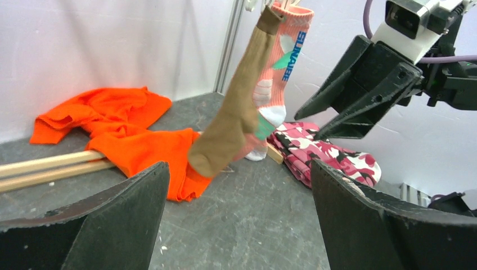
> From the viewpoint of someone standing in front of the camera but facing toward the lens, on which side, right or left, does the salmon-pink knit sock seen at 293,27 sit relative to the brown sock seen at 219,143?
left
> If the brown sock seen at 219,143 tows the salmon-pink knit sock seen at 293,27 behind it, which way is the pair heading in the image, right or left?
left
